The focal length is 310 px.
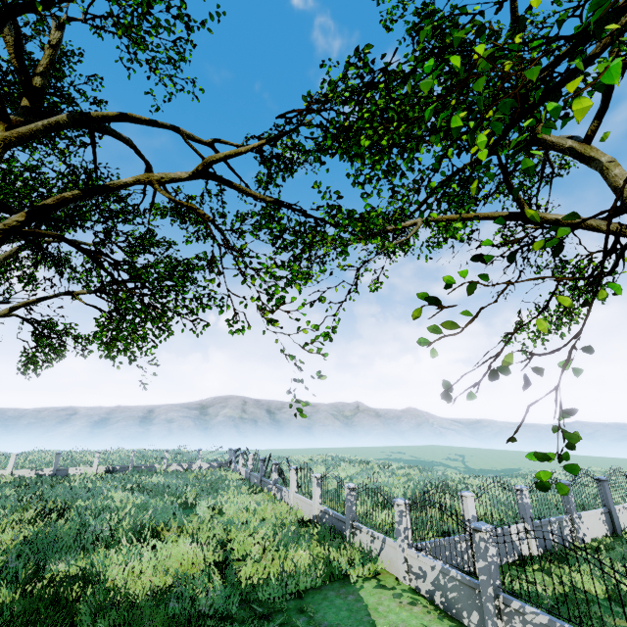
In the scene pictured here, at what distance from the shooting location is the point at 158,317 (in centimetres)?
1345

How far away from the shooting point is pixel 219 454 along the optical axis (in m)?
57.1

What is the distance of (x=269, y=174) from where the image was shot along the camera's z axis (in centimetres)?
2161

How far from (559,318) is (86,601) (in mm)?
22969

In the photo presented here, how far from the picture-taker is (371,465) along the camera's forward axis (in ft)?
117

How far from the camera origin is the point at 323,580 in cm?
988

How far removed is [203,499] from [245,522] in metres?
5.05

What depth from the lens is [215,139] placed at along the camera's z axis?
1616 cm

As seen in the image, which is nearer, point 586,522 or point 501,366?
point 501,366

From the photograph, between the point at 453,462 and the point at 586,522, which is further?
the point at 453,462

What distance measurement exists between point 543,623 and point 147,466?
33.5 m

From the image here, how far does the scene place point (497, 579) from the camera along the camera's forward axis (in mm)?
7574

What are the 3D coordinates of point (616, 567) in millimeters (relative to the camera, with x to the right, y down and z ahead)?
(10579, 8870, 10938)

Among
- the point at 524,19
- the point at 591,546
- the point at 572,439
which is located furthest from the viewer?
the point at 591,546

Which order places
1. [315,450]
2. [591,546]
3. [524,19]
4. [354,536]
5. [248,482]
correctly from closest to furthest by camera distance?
[524,19], [354,536], [591,546], [248,482], [315,450]

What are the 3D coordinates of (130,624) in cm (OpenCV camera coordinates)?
(-444, 755, 761)

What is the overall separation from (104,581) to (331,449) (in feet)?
219

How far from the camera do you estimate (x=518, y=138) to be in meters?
3.59

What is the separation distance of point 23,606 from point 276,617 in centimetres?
619

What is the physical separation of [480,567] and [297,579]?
17.4ft

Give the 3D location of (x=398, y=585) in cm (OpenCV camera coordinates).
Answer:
(263, 843, 973)

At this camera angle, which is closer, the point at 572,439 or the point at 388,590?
the point at 572,439

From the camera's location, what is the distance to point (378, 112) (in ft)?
22.0
